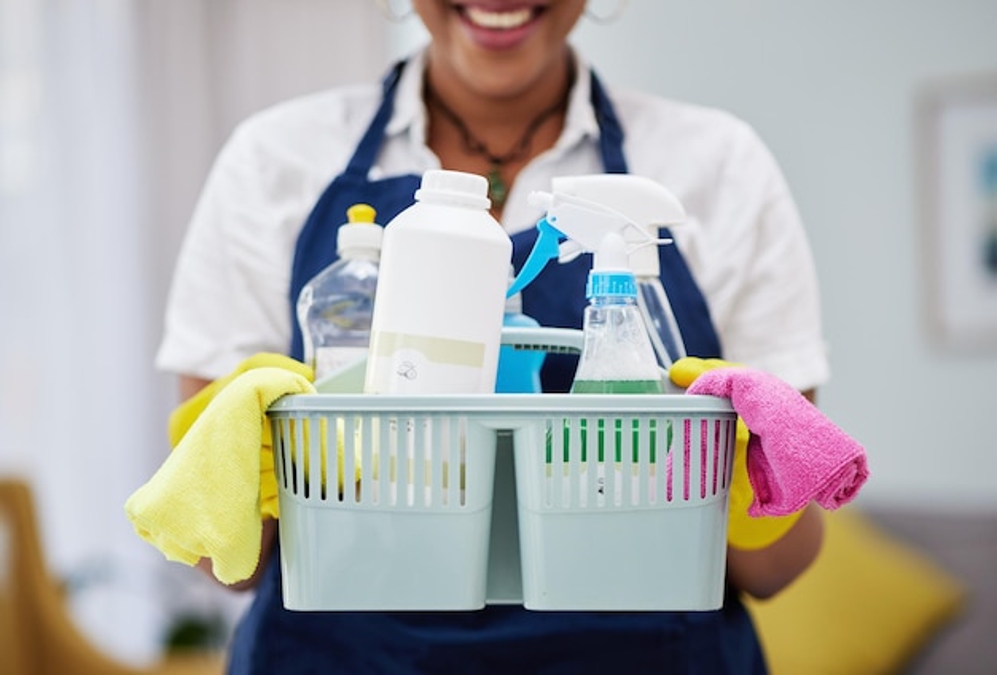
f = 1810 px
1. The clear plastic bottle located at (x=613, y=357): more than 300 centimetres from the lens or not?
no
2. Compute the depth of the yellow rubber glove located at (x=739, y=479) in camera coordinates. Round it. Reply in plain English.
From the lens, the yellow rubber glove located at (x=739, y=479) is about 127 centimetres away.
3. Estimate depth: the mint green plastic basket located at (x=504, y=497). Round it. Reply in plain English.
The estimated depth of the mint green plastic basket located at (x=504, y=497) from the camera is 124 centimetres.
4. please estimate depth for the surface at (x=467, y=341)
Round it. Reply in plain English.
Along the camera's viewing axis, the surface at (x=467, y=341) is 119 centimetres out.
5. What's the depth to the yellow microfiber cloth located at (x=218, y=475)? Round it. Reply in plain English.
The z-distance from the camera to the yellow microfiber cloth located at (x=218, y=475) is 115 centimetres.
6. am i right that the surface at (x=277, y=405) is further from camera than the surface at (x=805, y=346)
no
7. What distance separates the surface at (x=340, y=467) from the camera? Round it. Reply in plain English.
Relative to the camera, the surface at (x=340, y=467) sits at a depth of 118 centimetres.
